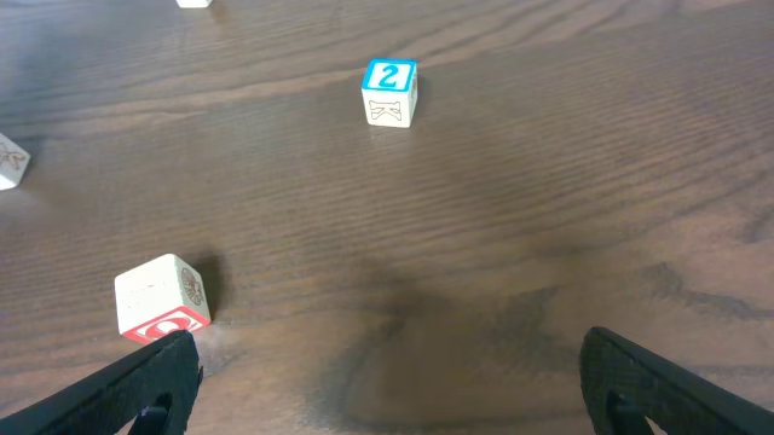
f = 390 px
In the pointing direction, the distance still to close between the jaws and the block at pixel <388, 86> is 17.4 centimeters.
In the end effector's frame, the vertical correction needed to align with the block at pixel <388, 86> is 4.4 centimeters up.
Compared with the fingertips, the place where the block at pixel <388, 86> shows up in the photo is higher.
